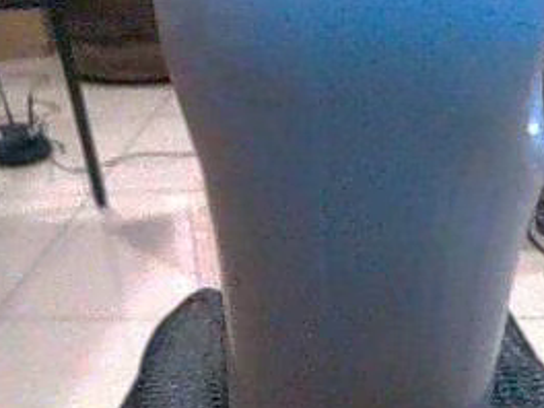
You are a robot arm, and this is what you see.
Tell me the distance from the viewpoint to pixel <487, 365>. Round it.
0.06 m
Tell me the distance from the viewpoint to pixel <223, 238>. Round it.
0.06 m
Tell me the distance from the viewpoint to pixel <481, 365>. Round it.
0.06 m
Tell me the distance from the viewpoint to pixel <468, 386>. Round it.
0.06 m
